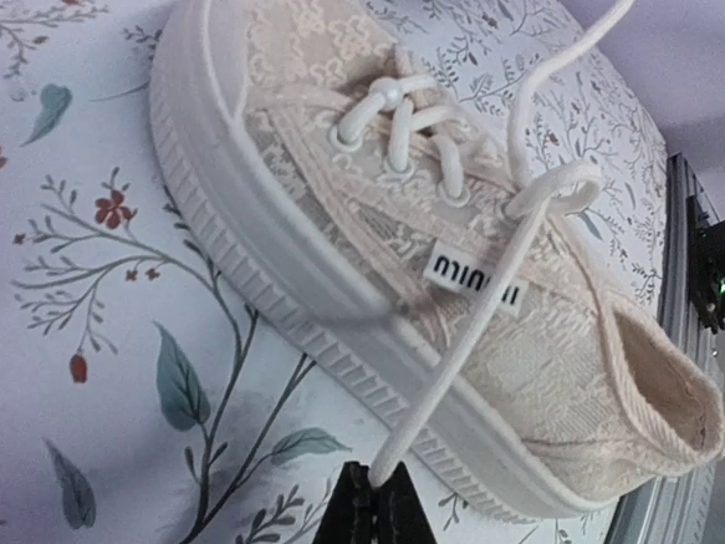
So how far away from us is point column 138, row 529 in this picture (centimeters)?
9.2 cm.
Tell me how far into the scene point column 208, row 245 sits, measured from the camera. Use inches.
4.8 in.
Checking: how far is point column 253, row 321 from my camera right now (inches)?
5.1 in.
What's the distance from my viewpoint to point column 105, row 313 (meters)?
0.108 m.
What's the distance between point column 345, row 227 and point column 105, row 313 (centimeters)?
7.5 cm.
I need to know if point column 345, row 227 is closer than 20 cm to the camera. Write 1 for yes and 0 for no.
1
